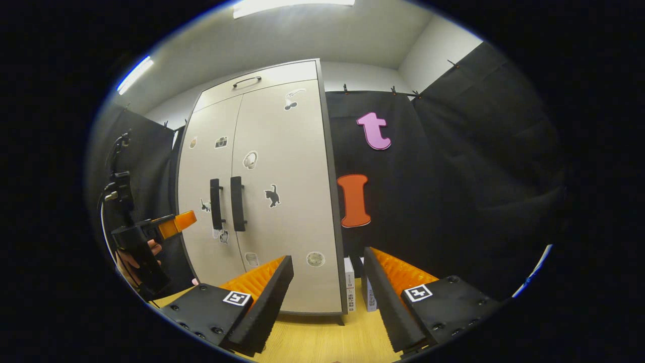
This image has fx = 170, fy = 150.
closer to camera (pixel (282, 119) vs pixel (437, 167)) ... pixel (282, 119)
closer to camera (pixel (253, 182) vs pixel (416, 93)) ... pixel (253, 182)
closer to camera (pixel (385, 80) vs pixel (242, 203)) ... pixel (242, 203)
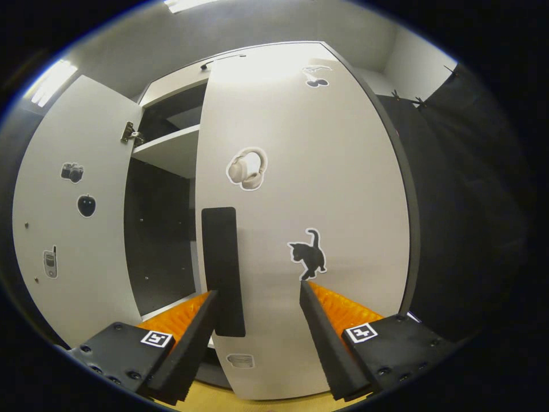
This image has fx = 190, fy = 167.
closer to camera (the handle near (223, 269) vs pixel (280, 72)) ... handle near (223, 269)
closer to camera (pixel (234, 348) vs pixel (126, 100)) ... pixel (234, 348)
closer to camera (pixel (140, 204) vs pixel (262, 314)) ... pixel (262, 314)
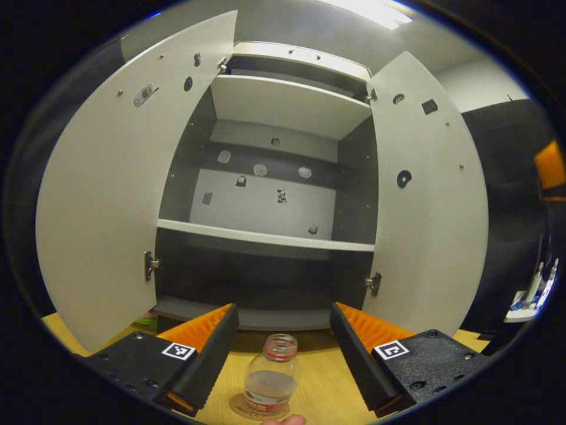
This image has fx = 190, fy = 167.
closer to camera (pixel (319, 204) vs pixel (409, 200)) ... pixel (409, 200)
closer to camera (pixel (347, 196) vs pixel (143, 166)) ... pixel (143, 166)
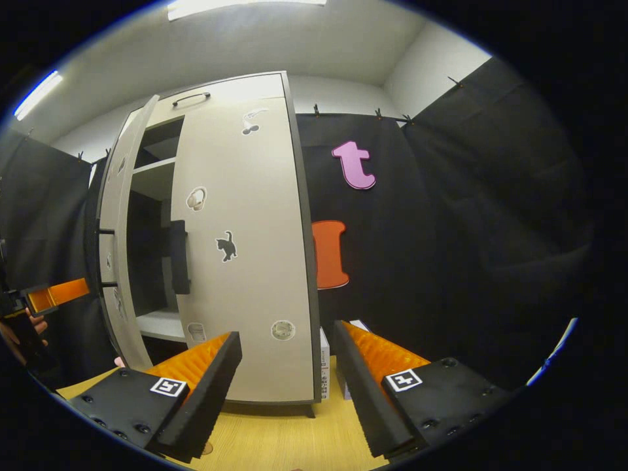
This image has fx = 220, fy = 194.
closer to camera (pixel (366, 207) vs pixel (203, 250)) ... pixel (203, 250)
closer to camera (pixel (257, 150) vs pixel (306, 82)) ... pixel (257, 150)
